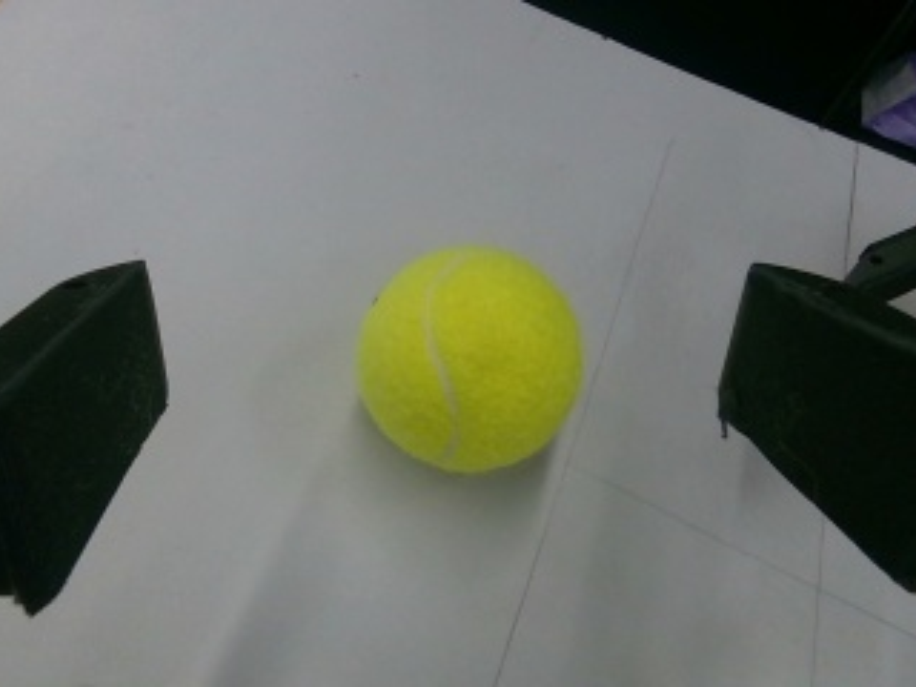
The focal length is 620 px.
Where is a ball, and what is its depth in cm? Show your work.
Position in the image: (470, 356)
Opposite edges: (391, 281), (549, 439)
Size in pixels = √((549 − 391)² + (439 − 281)²) = 223 px
Real size ≈ 6.2 cm
Depth = focal length × real size / size in pixels = 620 × 6.2 / 223 = 17.2 cm
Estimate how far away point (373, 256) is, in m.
0.24
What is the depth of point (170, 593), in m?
0.17
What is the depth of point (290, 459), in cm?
19.8
